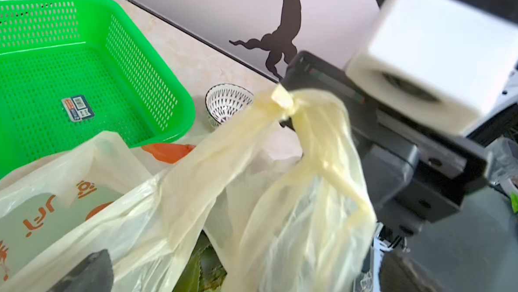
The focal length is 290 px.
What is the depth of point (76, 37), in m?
0.596
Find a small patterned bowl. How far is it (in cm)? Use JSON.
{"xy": [226, 101], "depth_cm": 59.2}
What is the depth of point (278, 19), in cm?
74.9
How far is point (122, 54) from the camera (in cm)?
56.9
